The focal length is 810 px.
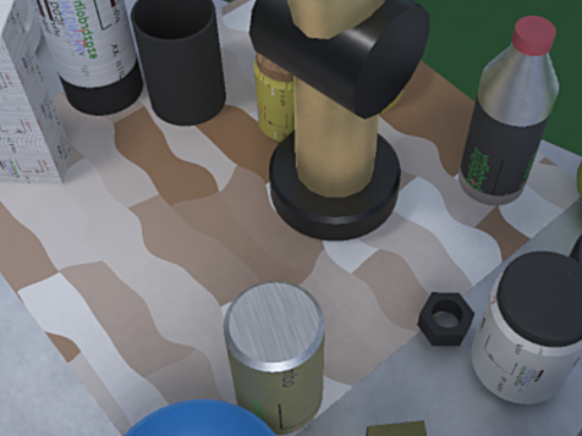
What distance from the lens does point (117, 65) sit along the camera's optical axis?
2.485 ft

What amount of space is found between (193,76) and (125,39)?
0.07m

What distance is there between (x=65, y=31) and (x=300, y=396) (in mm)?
378

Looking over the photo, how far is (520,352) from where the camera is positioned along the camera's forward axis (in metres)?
0.56

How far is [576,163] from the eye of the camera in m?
0.76

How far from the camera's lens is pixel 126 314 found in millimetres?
674

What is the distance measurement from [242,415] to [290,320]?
93 millimetres

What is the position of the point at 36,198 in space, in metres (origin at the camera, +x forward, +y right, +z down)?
(0.743, -0.228, -0.018)

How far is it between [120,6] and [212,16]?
0.08 meters

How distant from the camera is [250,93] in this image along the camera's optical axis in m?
0.81

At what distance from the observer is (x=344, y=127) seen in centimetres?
61.9

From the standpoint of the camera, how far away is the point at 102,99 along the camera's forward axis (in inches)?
30.70

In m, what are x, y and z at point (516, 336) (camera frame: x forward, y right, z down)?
(0.551, 0.154, 0.081)

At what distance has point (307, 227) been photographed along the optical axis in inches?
27.47
